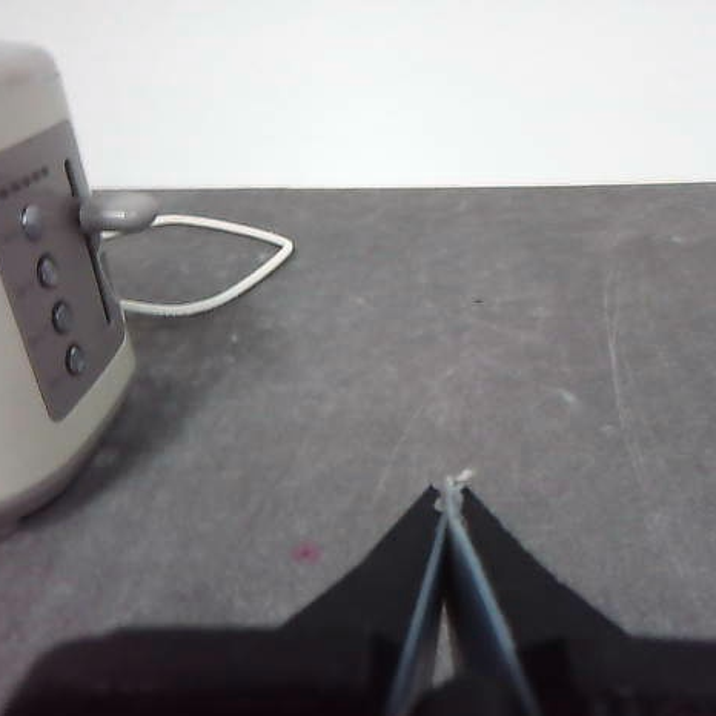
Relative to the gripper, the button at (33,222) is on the left.
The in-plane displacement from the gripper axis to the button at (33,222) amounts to 167 mm to the left and 26 mm up.
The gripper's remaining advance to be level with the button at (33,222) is 161 mm.
